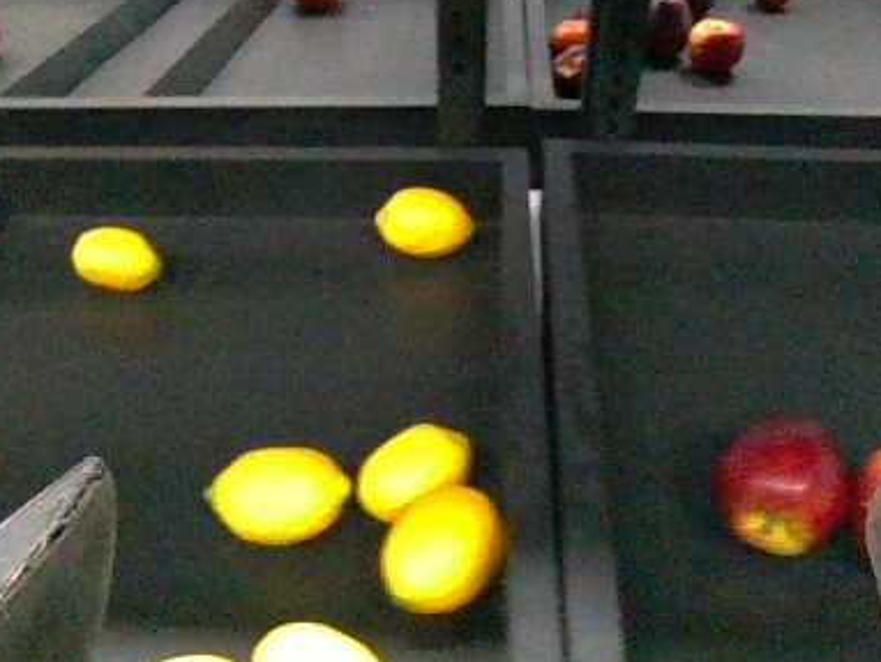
Input: Teleop here, how wide is the lone lemon so I can set the jaws (inches)? Format: JSON
Output: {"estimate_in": 3.3}
